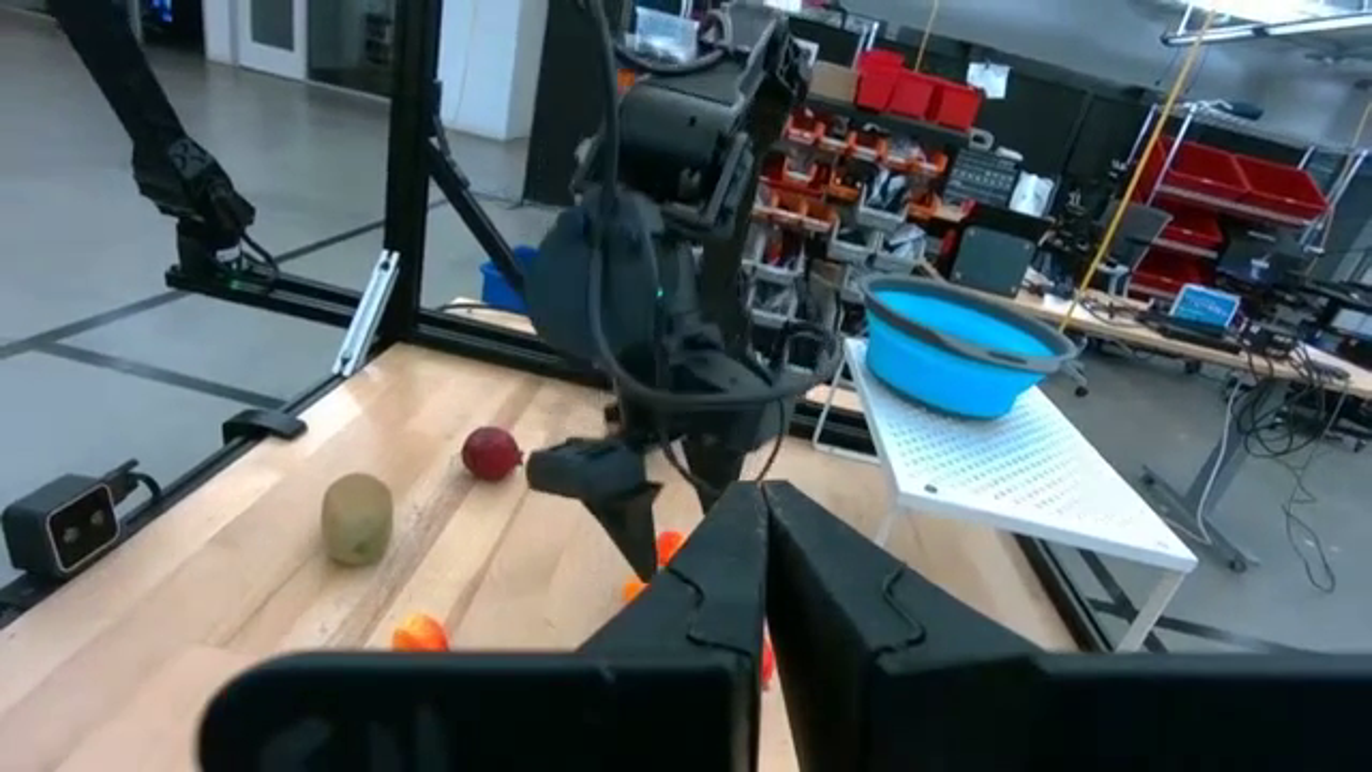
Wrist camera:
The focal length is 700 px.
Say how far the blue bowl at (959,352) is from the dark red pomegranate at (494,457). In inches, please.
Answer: 15.7 in.
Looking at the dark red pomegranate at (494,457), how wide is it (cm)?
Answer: 4.6 cm.
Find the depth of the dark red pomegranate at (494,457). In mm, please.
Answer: 600 mm.
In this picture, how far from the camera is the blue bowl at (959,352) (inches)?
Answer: 22.0 in.
